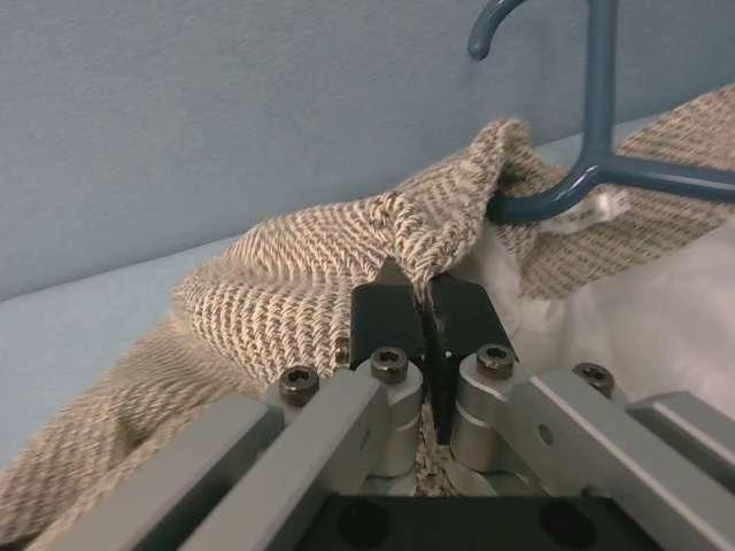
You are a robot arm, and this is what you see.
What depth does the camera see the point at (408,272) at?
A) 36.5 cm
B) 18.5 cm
B) 18.5 cm

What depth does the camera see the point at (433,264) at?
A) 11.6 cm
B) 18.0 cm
B) 18.0 cm

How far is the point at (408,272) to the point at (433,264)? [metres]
0.011 m.

